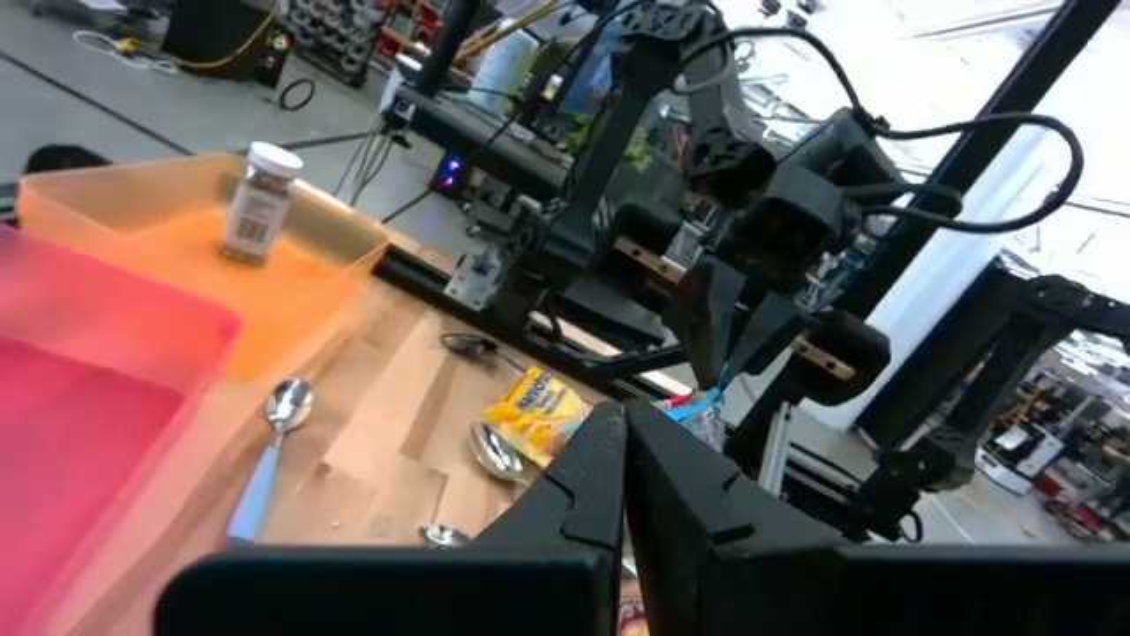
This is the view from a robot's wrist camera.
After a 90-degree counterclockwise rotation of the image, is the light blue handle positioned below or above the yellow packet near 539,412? below
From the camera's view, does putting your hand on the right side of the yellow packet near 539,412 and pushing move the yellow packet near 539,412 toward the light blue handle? yes
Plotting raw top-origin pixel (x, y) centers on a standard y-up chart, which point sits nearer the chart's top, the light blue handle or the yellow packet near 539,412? the light blue handle
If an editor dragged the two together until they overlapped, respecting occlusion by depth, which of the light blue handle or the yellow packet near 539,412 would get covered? the yellow packet
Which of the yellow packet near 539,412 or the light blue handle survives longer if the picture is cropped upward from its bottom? the yellow packet
